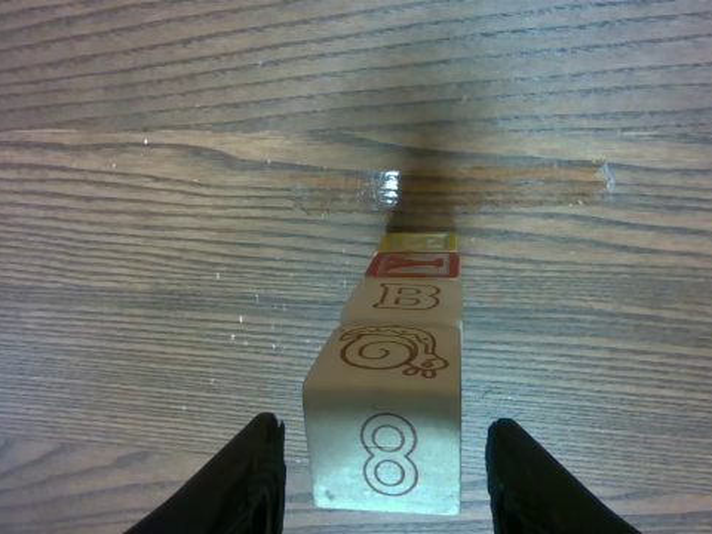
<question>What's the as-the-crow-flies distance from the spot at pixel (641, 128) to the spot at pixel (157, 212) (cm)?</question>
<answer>Roughly 20.5cm.</answer>
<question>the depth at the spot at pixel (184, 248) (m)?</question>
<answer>Roughly 0.227m.</answer>
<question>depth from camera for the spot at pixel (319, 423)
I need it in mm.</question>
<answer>Roughly 92mm.</answer>
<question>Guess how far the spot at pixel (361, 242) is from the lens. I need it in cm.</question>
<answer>Roughly 20.9cm.</answer>
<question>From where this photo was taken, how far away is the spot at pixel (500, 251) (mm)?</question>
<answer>Roughly 198mm.</answer>
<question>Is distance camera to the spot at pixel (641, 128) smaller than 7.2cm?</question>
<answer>No.</answer>
